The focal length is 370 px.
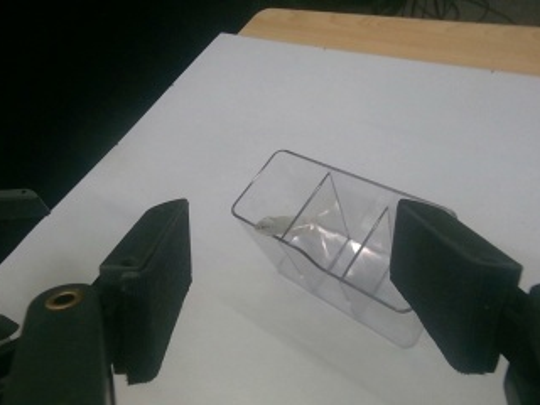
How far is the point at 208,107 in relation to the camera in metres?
0.49

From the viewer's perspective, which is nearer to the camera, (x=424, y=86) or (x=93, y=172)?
(x=424, y=86)

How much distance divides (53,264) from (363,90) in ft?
1.35

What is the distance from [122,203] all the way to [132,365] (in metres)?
0.40

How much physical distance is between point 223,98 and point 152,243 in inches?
17.59

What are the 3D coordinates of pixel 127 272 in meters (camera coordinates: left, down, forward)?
(0.026, 0.013, 0.065)

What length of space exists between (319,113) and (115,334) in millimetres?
386

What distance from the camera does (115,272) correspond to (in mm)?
65

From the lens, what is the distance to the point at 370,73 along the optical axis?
0.43 metres

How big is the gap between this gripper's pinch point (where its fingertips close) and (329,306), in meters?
0.21

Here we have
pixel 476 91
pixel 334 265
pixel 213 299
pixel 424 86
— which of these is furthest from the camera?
pixel 424 86

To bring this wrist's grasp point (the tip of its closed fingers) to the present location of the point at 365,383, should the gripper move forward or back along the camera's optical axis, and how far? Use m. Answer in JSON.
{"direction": "forward", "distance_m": 0.148}

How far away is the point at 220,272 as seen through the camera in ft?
1.14

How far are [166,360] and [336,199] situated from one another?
201 millimetres

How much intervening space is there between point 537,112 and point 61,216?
53.2cm

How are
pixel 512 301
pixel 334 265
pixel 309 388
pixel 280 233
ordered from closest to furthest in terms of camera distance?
pixel 512 301 → pixel 280 233 → pixel 309 388 → pixel 334 265

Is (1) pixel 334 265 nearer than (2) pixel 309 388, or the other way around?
(2) pixel 309 388

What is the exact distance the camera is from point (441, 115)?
1.208 ft

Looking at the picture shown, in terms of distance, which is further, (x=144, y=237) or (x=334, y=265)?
(x=334, y=265)

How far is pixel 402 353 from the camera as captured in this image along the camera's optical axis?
0.870 feet

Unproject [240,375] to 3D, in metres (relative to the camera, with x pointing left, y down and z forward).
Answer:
(0.024, 0.137, 0.289)

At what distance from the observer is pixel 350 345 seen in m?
0.28

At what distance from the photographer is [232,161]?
42.5cm

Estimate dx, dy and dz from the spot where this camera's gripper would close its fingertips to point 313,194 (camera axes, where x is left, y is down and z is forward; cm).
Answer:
(-2.5, -1.2, 13.4)

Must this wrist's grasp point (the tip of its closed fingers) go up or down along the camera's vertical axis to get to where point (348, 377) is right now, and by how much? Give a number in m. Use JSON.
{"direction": "down", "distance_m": 0.120}

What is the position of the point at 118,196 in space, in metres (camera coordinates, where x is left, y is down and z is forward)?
(0.188, -0.007, 0.448)

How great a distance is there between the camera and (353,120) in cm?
40.0
